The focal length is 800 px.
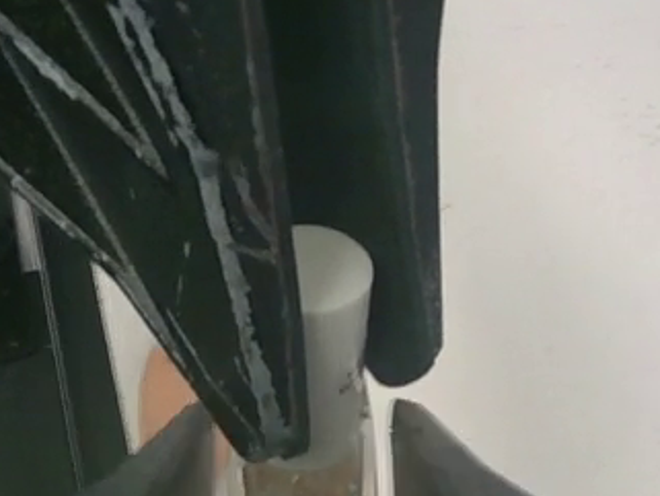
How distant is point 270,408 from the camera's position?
9.4 cm

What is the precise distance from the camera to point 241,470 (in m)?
0.11

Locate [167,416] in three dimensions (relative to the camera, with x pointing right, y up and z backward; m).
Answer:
(-0.105, -0.109, -0.508)

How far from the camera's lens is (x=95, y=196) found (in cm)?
9.3

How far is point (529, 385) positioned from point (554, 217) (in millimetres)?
142

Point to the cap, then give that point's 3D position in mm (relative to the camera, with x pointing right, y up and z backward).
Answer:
[334,295], at (0, -5, -87)

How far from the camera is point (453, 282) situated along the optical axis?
602 mm

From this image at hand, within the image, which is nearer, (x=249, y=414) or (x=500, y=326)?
(x=249, y=414)

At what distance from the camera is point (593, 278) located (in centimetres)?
61.1

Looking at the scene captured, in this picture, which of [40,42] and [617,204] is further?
[617,204]

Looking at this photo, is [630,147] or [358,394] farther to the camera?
[630,147]

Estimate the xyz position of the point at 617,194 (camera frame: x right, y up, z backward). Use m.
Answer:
(0.228, 0.041, -0.647)

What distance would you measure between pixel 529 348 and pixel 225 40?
1.776 ft

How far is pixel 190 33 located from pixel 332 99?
19 millimetres

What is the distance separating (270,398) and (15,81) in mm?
47

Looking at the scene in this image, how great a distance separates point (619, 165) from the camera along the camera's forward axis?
66.0cm

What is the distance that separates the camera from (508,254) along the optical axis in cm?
61.6

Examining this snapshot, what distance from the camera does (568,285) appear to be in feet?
1.99
